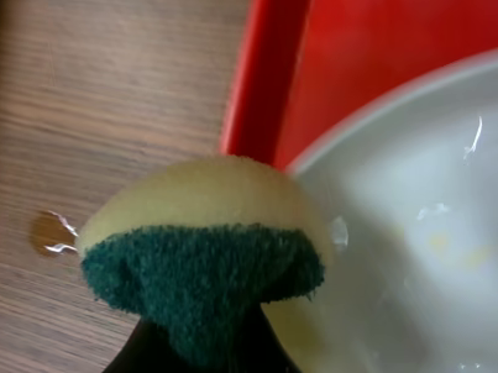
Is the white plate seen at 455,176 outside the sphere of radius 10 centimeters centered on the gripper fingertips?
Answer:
no
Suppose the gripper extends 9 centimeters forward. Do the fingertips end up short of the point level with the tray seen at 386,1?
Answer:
no
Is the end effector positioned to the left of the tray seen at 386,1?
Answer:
yes
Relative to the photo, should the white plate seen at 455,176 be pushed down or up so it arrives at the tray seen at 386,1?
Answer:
up
